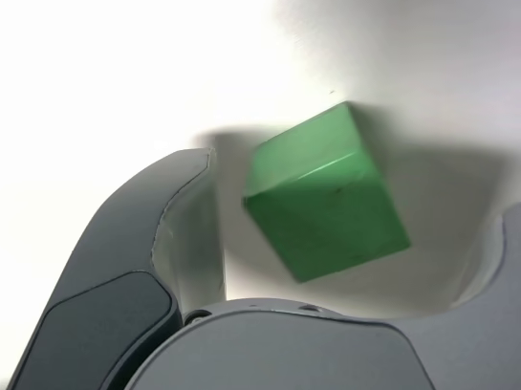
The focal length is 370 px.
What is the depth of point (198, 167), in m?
0.105
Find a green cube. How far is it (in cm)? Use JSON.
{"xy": [317, 200], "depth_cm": 11.2}
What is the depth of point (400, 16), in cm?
11.9
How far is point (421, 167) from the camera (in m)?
0.144
